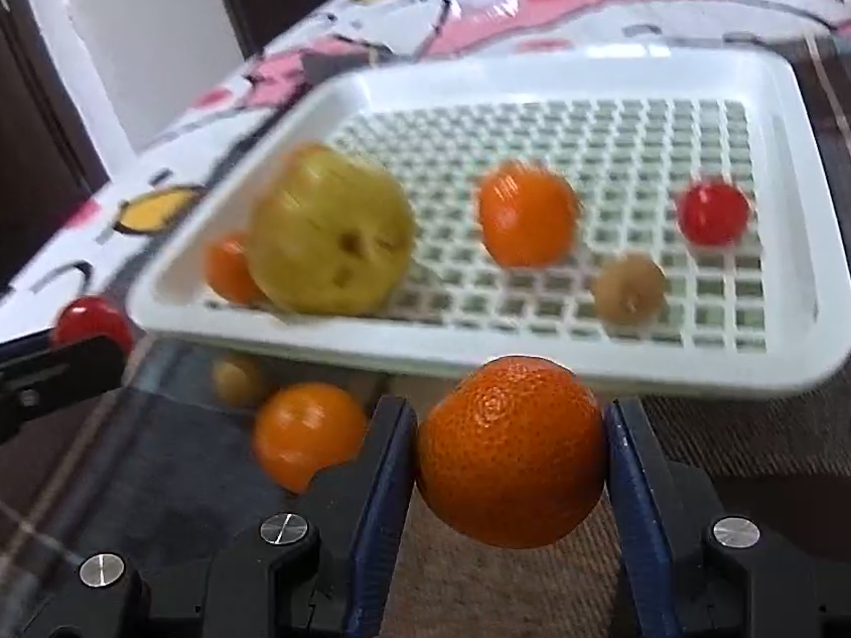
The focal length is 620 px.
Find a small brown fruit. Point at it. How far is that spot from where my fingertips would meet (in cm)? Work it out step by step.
Where the fingertips would meet: at (507, 424), depth ≈ 12.9 cm
Small brown fruit: at (627, 292), depth ≈ 21.7 cm
Ahead = object depth - fingertip depth = 21.7 - 12.9 = 8.8 cm
Right of the fingertips ≈ 4.4 cm
Down from the fingertips ≈ -2.3 cm
Straight-line distance = √(ahead² + right² + down²) = √(8.8² + 4.4² + (-2.3)²) = 10.1 cm
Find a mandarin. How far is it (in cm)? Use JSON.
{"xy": [510, 452], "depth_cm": 10.5}
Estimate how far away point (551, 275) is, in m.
0.261
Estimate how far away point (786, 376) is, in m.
0.170
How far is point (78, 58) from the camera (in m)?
1.382
